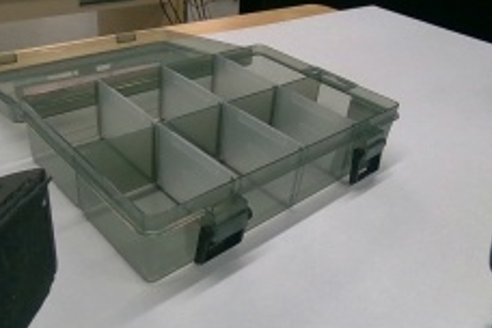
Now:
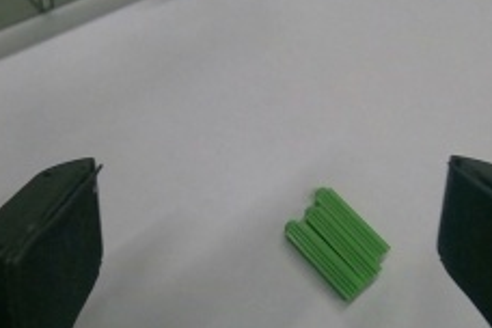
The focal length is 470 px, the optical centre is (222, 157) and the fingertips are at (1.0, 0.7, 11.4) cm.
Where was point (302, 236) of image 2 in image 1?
out of view
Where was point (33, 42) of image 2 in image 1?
[289, 225]
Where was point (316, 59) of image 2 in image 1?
[460, 228]
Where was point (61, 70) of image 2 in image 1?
[313, 241]
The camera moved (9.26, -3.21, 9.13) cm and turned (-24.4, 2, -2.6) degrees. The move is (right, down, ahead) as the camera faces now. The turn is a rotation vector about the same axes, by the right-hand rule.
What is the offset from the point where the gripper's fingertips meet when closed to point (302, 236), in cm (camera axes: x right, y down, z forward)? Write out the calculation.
Match in image 1: out of view, so can't triangulate
Estimated depth ≈ 13.1 cm
Right of the camera = (x − centre x) × depth ÷ focal length = (302 − 222) × 13.1 ÷ 470 = 2.2 cm
Down from the camera = (y − centre y) × depth ÷ focal length = (236 − 157) × 13.1 ÷ 470 = 2.2 cm
From the fingertips = (right, down, depth) − fingertips = (2.2, 2.2, 13.1) − (1.0, 0.7, 11.4) = (1.2, 1.5, 1.7) cm
Between the fingers? no
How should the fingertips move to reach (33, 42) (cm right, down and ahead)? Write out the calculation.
Match in image 1: (289, 225)
Lens distortion: small
Corrected for the turn = (289, 225) rotated by (24.4, -2, 2.6) degrees = (275, 24)
Parallax in x = 275 − 33 = 242 px
Pixels from centre = 275 − 222 = 53 px
Depth = (focal length × move right − pixels from centre × move ahead) ÷ parallax = (470 × 9.26 − 53 × 9.13) ÷ 242 = (4352.2 − 483.89) ÷ 242 = 3868.31 ÷ 242 = 16.0 cm
Right of the camera = (x − centre x) × depth ÷ focal length = (33 − 222) × 16.0 ÷ 470 = -6.4 cm
Down from the camera = (y − centre y) × depth ÷ focal length = (42 − 157) × 16.0 ÷ 470 = -3.9 cm
From the fingertips = (right, down, depth) − fingertips = (-6.4, -3.9, 16.0) − (1.0, 0.7, 11.4) = (-7.4, -4.6, 4.6) cm
Between the fingers? no
